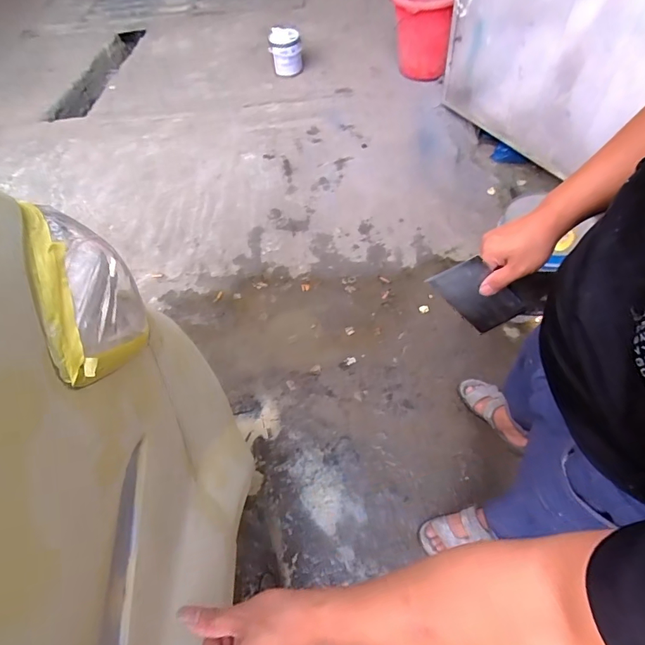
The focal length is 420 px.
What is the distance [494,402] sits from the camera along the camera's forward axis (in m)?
1.228

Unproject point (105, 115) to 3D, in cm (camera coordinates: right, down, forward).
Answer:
(-116.7, -111.2, 224.1)

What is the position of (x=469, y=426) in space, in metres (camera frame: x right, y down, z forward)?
(0.454, 0.321, 1.290)

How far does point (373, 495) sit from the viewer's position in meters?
1.174

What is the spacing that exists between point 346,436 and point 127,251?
4.066 feet

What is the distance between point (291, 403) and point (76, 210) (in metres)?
1.381

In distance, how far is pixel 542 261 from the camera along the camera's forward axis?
500 millimetres

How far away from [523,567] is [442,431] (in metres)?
1.010

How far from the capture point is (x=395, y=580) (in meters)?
0.358

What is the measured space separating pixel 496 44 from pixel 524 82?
18.1 cm

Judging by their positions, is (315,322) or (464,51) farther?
(464,51)

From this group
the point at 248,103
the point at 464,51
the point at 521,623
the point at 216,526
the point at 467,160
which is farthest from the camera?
the point at 248,103

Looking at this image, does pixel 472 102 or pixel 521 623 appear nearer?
pixel 521 623

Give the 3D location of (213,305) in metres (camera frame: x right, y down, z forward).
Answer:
(-0.424, -0.068, 1.626)

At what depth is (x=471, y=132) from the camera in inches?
79.49

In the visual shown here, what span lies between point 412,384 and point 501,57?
127.4 centimetres

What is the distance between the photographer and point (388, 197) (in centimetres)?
180.5

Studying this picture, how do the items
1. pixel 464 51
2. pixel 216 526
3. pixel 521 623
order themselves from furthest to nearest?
1. pixel 464 51
2. pixel 216 526
3. pixel 521 623

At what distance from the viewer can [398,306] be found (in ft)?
5.090

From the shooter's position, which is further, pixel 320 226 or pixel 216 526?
pixel 320 226

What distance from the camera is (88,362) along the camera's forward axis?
313mm

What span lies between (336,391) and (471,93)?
4.400ft

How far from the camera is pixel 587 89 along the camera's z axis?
54.50 inches
